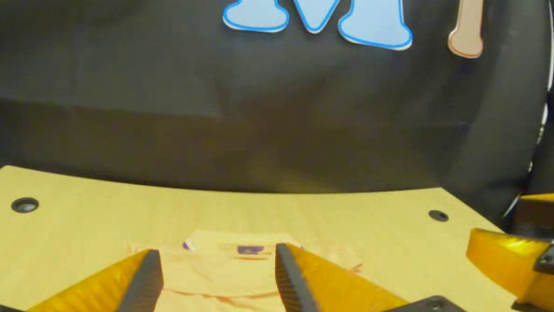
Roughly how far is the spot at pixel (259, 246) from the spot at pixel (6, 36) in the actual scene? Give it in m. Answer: 0.721 m
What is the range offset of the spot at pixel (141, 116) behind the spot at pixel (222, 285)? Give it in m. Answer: 0.157 m
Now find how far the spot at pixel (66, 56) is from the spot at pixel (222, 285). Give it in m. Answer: 0.554 m
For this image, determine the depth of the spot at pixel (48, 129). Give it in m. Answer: 0.497 m
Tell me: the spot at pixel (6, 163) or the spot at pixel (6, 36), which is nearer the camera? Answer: The spot at pixel (6, 36)
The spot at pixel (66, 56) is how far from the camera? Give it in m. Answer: 0.454 m
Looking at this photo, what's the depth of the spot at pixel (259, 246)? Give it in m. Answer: 0.466 m
